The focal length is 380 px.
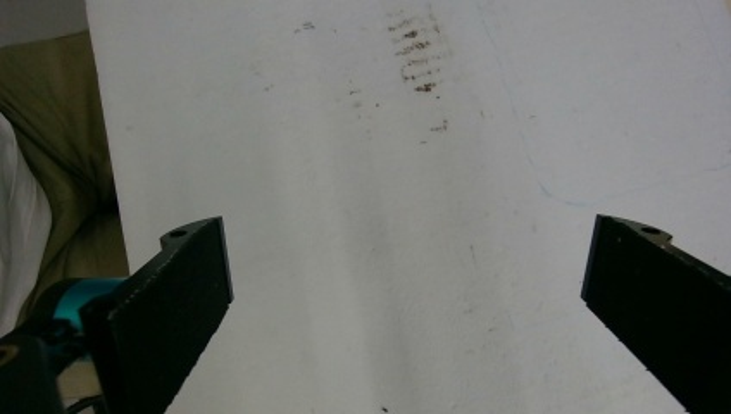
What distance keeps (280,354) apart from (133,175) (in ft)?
0.54

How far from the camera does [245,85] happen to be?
0.928ft

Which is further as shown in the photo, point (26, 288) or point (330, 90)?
point (26, 288)

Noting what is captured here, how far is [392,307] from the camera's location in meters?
0.26

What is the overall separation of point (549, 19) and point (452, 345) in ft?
0.87

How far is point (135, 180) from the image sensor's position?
269 mm

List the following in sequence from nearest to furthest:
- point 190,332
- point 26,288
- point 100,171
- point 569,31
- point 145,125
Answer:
point 190,332 → point 145,125 → point 569,31 → point 26,288 → point 100,171

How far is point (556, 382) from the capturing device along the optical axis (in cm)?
25.8

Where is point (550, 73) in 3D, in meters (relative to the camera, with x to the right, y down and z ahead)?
(0.146, -0.105, 0.294)

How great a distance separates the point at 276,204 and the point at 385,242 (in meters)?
0.08

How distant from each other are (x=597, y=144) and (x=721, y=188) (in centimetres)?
10.0

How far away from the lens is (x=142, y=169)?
271mm

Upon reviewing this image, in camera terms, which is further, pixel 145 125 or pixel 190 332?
pixel 145 125

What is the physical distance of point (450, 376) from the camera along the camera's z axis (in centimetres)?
25.6

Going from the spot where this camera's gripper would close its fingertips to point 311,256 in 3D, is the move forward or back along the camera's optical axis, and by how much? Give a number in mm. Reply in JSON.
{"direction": "forward", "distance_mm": 153}

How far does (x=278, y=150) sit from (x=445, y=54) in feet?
0.49

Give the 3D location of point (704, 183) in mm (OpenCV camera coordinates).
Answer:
(260, -17, 285)

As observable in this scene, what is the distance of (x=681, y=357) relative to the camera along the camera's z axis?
6.9cm

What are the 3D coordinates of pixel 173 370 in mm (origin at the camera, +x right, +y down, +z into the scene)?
(-39, 33, 75)

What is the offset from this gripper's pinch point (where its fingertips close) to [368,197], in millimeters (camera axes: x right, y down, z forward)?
(-7, -13, 161)

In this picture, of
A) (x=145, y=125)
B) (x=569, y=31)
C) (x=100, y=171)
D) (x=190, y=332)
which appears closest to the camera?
(x=190, y=332)

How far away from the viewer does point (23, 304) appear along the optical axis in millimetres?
340

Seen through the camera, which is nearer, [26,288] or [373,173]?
[373,173]

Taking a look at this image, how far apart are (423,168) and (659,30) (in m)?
0.23

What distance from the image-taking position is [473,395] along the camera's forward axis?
10.01 inches

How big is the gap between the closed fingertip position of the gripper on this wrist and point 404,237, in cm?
15.9

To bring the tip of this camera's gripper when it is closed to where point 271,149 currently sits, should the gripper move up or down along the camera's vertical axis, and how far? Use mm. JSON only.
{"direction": "up", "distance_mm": 49}
